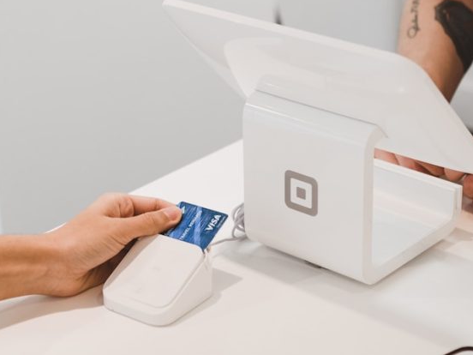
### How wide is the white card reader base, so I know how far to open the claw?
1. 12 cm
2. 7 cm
2

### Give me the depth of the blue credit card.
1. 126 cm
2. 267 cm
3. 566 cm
1

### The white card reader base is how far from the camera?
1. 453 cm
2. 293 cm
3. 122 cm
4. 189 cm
3

